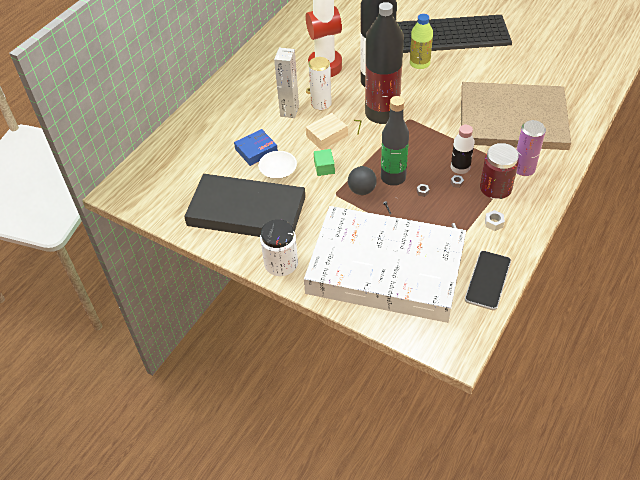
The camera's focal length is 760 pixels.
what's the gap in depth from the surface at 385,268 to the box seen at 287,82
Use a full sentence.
The additional distance from the camera to the box seen at 287,82, beyond the surface at 385,268, is 0.29 meters.

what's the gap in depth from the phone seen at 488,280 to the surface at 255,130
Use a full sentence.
The additional distance from the camera to the surface at 255,130, beyond the phone seen at 488,280, is 0.33 meters.

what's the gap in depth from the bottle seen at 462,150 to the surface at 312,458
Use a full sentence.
The additional distance from the camera to the surface at 312,458, beyond the bottle seen at 462,150, is 0.49 meters.

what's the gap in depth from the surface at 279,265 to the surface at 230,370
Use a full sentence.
The additional distance from the camera to the surface at 230,370, beyond the surface at 279,265, is 0.83 meters.

